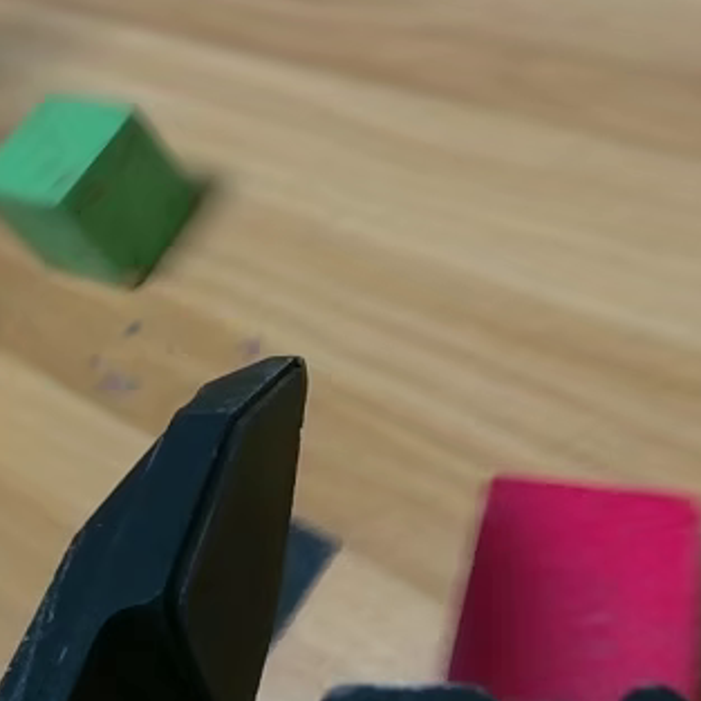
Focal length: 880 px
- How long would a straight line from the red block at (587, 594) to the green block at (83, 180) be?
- roughly 7 inches
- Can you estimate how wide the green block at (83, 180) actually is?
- roughly 2 inches
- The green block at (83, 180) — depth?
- roughly 9 inches
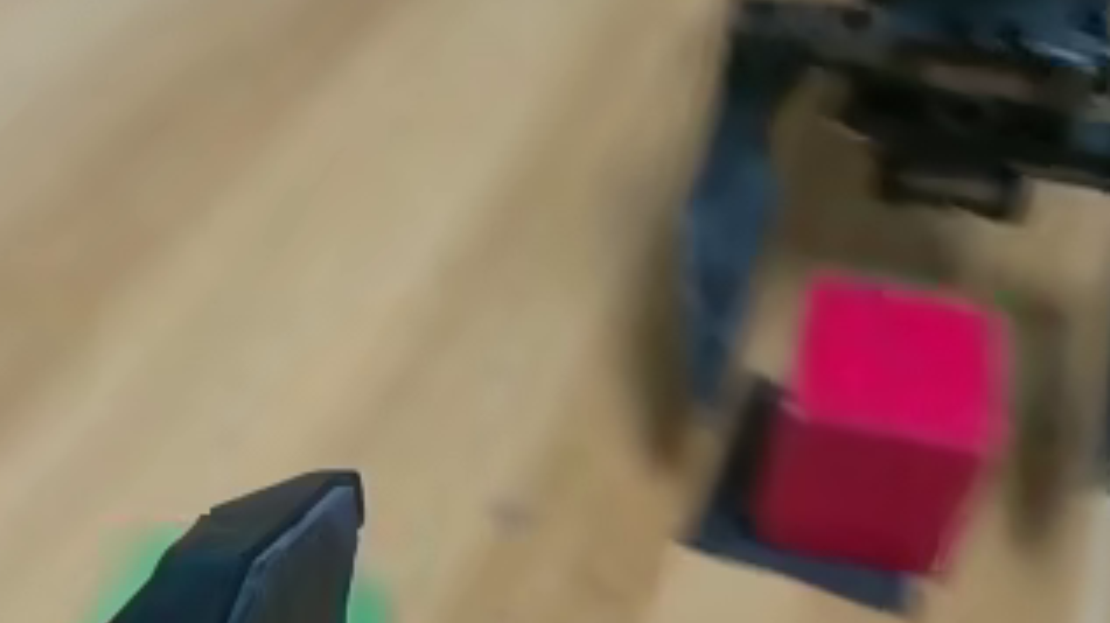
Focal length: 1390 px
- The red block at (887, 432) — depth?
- roughly 10 inches
